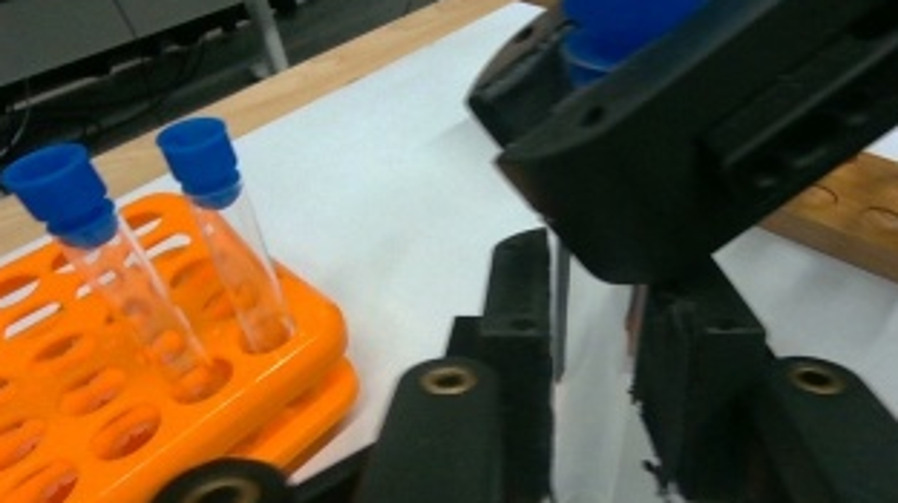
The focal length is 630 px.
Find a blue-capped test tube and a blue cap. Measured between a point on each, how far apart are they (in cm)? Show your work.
Blue-capped test tube: at (194, 142), depth: about 15.0 cm
Blue cap: at (53, 182), depth: about 13.0 cm
Difference across the image: about 2.3 cm
Depth difference = 15.0 - 13.0 = 2.0 cm
Straight-line distance = sqrt(difference across the image^2 + depth difference^2) = sqrt(2.3^2 + 2.0^2) = 3.0 cm
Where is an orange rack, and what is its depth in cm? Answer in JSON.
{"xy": [61, 429], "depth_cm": 17.2}
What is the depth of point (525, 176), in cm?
6.8
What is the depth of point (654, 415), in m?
0.084
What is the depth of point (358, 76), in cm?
47.6
